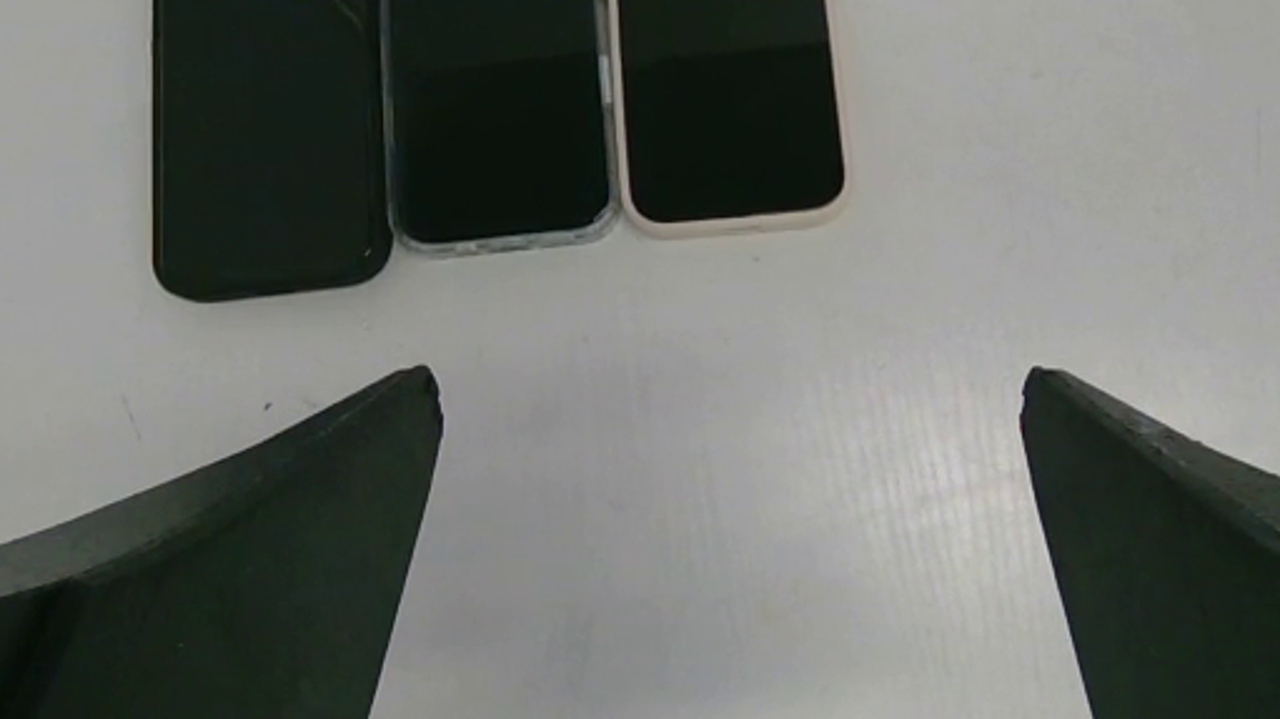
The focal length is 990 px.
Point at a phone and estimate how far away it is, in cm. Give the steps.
Pixel: (269, 86)
Edges: (155, 86), (380, 75)
Span in pixels = sqrt((380 - 155)**2 + (86 - 75)**2) = 225 px
True span ~ 7.5 cm
Distance = focal length * true span / span in pixels = 990 * 7.5 / 225 = 33.0 cm
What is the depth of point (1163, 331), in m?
0.317
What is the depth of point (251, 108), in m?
0.322
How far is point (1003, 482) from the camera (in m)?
0.308
